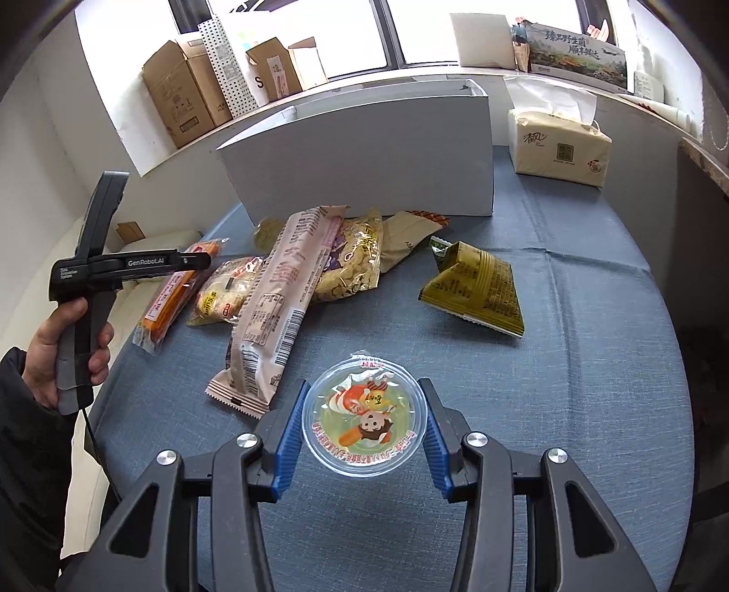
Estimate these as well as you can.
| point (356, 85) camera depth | 35.5 cm |
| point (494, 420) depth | 13.4 cm |
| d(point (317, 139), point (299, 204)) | 8.6 cm |
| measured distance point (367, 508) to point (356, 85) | 54.1 cm |
